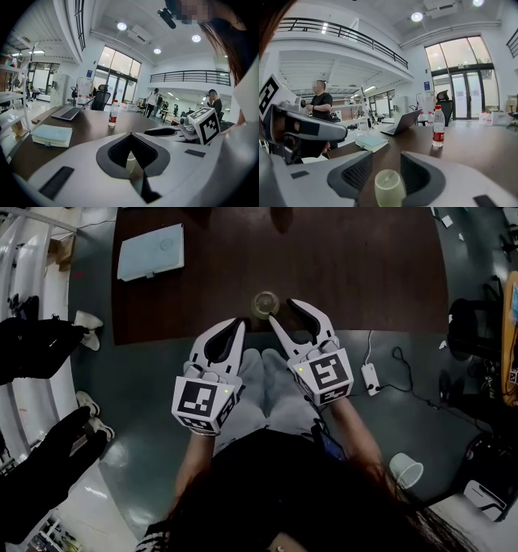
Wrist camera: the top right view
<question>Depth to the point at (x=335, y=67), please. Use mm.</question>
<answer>That's 1961 mm.</answer>
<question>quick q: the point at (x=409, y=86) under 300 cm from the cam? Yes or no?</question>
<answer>no</answer>
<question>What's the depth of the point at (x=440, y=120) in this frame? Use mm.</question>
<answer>330 mm, roughly.</answer>
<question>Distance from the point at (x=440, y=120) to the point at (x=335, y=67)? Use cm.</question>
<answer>They're about 277.3 cm apart.</answer>
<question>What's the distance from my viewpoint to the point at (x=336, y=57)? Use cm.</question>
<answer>The camera is 154.3 cm from the point at (x=336, y=57).</answer>
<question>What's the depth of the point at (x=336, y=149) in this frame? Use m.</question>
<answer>Somewhere near 0.396 m.</answer>
